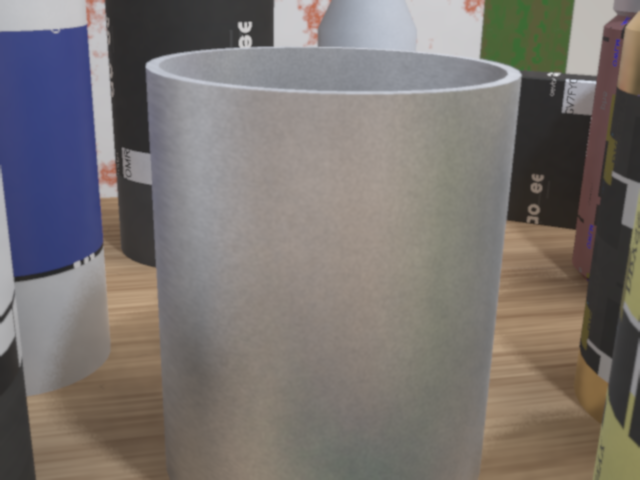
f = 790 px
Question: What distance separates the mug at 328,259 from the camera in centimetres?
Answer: 16.5 cm

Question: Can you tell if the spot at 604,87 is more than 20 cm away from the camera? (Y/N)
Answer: Y

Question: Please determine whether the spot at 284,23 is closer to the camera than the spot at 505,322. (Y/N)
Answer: N

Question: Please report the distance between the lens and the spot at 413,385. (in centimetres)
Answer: 17.9 cm

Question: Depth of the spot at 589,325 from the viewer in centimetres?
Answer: 25.1 cm

